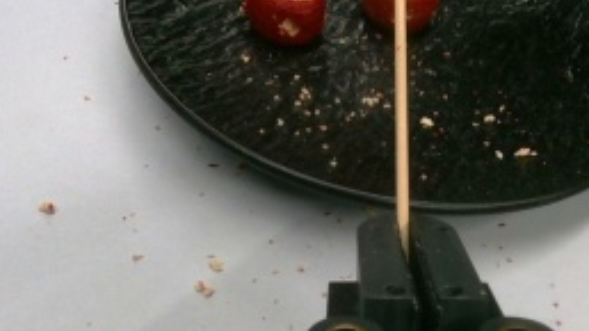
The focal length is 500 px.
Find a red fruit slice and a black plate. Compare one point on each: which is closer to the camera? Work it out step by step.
Red fruit slice: pixel (284, 5), depth: about 17.5 cm
Black plate: pixel (535, 71), depth: about 20.0 cm
Depths: 17.5 < 20.0
Answer: red fruit slice
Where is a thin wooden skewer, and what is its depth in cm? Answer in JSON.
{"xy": [400, 222], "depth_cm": 10.0}
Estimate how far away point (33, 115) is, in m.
0.165
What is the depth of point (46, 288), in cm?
13.4
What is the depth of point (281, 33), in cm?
18.2
